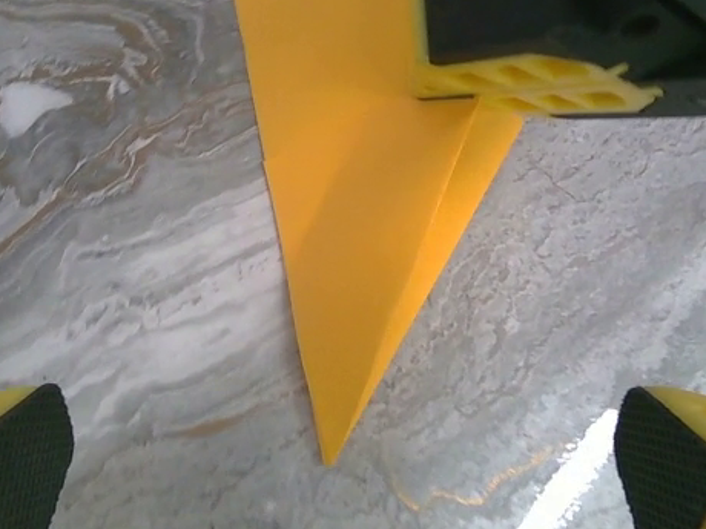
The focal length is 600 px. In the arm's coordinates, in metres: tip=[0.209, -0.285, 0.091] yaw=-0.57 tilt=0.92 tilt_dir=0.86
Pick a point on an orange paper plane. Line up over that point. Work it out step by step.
Orange paper plane: at (356, 197)
Going straight down, the gripper lands at: (291, 451)
Gap right in the image ~ 0.015 m
Gap up in the image ~ 0.068 m
Image right, in the arm's axes = (cos(yaw), sin(yaw)) = (cos(-0.57), sin(-0.57)) = (0.842, -0.540)
Image up, in the arm's axes = (-sin(yaw), cos(yaw)) = (0.540, 0.842)
Move = gap right * image right + gap up * image up = 0.015 * (0.842, -0.540) + 0.068 * (0.540, 0.842) = (0.049, 0.049) m
Goal = tip + move = (0.209, -0.285) + (0.049, 0.049) = (0.258, -0.236) m
Length of the move = sqrt(0.049**2 + 0.049**2) = 0.069 m
Lined up before the move (within 0.02 m)? 0.069 >= 0.02, so no
